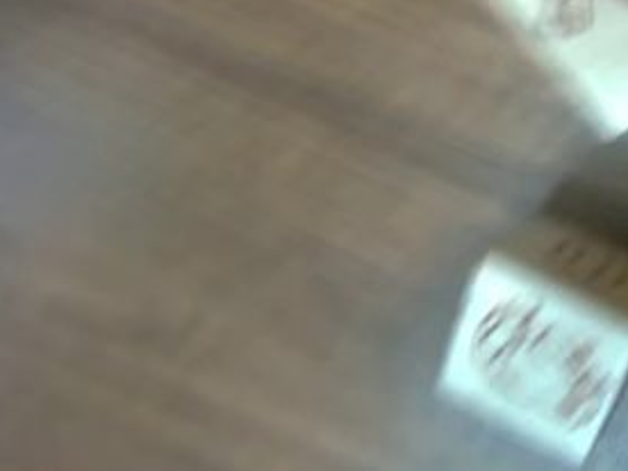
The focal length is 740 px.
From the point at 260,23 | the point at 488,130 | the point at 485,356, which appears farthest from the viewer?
the point at 260,23

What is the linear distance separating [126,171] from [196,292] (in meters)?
0.040

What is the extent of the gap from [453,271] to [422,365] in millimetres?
27

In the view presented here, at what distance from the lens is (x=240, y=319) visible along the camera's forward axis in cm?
20.9

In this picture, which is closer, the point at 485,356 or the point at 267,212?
the point at 485,356

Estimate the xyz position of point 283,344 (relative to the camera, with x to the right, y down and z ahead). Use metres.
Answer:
(-0.008, 0.030, 0.202)

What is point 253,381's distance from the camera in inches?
8.40

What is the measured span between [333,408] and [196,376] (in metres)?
0.050

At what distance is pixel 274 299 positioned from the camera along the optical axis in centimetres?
19.9

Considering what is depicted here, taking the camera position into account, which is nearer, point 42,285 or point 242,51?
point 242,51

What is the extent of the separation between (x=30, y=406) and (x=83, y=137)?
0.120 meters

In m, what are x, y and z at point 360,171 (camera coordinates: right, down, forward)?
(0.011, -0.014, 0.170)

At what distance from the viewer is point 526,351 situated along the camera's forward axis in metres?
0.122

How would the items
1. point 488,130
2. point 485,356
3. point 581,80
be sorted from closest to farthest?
point 581,80 → point 485,356 → point 488,130

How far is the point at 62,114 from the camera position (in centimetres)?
22.9

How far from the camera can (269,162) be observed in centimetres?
18.6

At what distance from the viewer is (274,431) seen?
21.4 cm

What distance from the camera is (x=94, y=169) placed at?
22.7 cm

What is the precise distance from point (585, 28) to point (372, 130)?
6.8 centimetres

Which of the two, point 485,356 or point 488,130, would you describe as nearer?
point 485,356

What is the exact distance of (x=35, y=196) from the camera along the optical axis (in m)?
0.249

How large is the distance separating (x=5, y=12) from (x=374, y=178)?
5.15 inches

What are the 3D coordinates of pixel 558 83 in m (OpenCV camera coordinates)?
(0.047, -0.029, 0.137)
